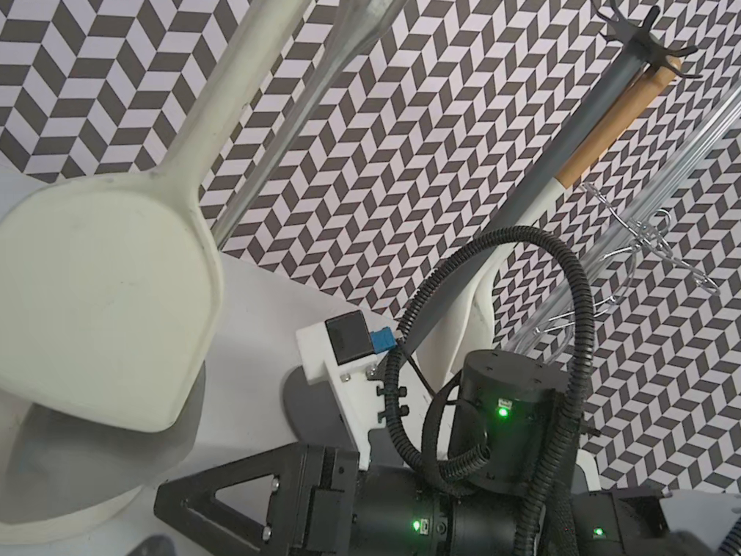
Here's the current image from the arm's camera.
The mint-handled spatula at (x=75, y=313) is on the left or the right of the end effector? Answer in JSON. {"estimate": "left"}
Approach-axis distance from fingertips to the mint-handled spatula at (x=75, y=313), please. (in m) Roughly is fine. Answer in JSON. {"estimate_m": 0.11}
